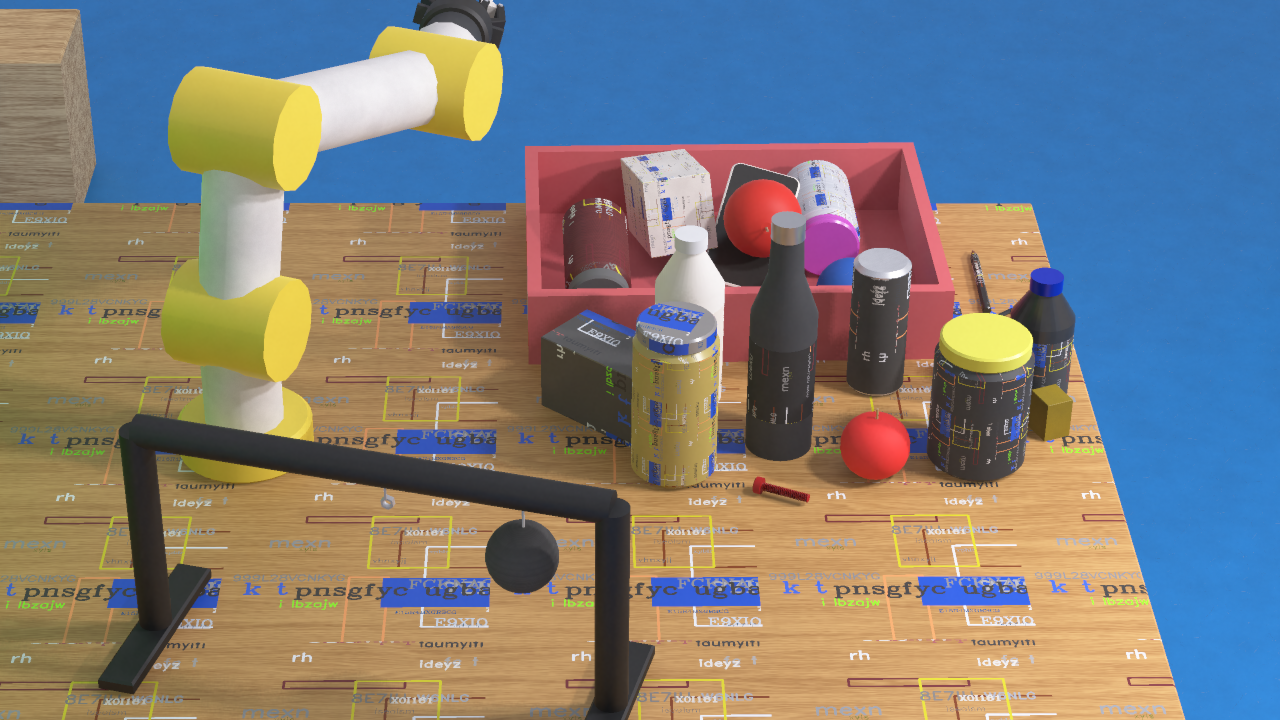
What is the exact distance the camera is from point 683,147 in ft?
9.071

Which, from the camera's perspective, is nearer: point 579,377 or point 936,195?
point 579,377

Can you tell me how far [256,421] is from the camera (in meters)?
2.372

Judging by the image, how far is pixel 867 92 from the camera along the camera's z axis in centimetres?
454.7

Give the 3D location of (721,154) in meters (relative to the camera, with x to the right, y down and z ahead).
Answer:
(0.084, -0.211, 2.764)

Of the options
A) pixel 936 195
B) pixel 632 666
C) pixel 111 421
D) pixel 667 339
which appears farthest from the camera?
pixel 936 195

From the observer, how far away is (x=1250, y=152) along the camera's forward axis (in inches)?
172.44

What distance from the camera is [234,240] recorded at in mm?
2292

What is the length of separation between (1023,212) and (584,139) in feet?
5.461

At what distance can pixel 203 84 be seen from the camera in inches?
89.32

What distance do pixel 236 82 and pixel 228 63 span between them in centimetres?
238.6

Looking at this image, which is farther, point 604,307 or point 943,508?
point 604,307

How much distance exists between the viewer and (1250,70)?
15.211 feet

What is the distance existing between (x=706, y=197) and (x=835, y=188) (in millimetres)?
149

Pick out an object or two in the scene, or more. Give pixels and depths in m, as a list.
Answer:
- box (666, 199): 2.628 m

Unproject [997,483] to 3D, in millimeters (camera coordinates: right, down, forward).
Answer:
(317, 110, 2392)

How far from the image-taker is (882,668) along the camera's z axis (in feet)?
7.118

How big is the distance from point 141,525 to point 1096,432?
0.880 meters
